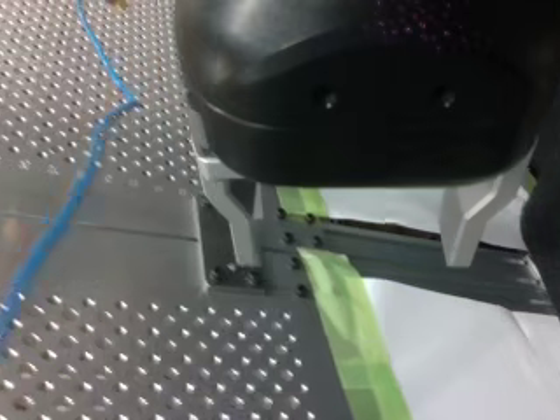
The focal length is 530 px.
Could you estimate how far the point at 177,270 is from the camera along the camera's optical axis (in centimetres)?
40.1

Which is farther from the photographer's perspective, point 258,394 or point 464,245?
point 258,394

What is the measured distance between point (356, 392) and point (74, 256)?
0.22 m

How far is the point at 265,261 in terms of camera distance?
0.44 metres

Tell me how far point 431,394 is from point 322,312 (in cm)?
10.6

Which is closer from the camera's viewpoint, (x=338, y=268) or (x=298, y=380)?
(x=298, y=380)

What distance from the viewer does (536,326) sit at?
529mm

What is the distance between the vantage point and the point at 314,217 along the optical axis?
0.51m

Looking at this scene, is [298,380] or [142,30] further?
[142,30]

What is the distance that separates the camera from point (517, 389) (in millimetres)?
448

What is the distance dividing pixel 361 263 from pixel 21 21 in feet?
1.37

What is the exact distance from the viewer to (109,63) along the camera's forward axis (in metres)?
0.57

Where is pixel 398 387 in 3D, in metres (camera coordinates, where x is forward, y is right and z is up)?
(0.397, 0.090, -0.135)

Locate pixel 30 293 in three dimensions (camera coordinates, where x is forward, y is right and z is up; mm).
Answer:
(343, -155, -52)

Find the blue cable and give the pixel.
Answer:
(49, 237)

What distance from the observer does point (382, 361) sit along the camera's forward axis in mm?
409

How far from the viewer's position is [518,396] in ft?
1.45

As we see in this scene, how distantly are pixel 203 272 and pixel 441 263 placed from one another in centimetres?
27.1
